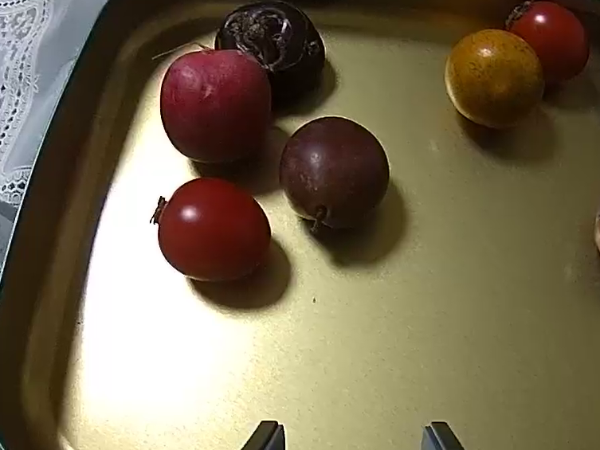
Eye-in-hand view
Query: If some code reports x(the pink-red fruit at [213, 104]) > x(the dark plum) for this photo, which way across the image, right or left, does its x-axis run?
Result: left
Query: If the picture were mirrored vertically, on which side of the pink-red fruit at [213, 104] would the dark plum show up, right or left?
Result: right
